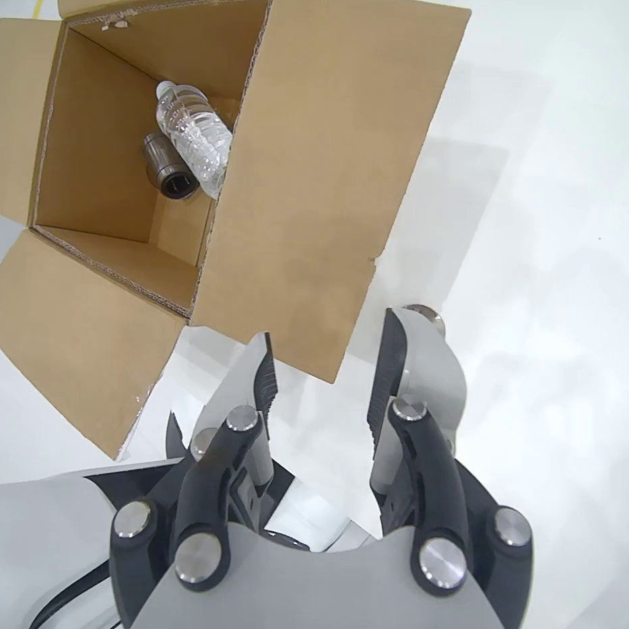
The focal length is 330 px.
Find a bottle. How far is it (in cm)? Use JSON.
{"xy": [186, 117], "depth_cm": 38.4}
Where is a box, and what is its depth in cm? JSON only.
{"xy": [327, 85], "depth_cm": 19.3}
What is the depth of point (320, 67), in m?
0.193
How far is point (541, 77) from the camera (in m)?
0.263
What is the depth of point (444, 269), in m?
0.313
